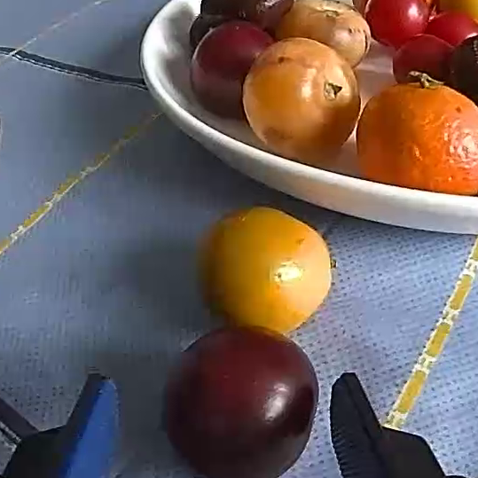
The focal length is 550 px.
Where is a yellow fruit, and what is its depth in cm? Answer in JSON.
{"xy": [264, 266], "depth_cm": 14.3}
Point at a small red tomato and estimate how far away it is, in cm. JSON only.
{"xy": [397, 14], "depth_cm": 23.1}
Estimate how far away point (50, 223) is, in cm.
21.2
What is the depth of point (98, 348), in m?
0.168
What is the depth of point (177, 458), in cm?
14.0
